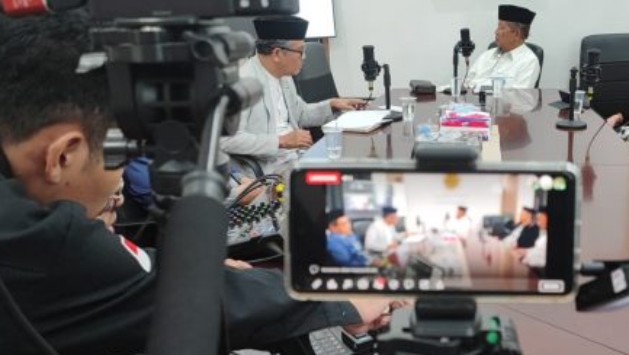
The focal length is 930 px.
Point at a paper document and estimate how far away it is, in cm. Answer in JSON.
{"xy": [360, 121], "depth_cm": 366.3}
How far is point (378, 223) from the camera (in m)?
1.47
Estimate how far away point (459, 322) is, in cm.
141.2
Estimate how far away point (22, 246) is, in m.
1.58
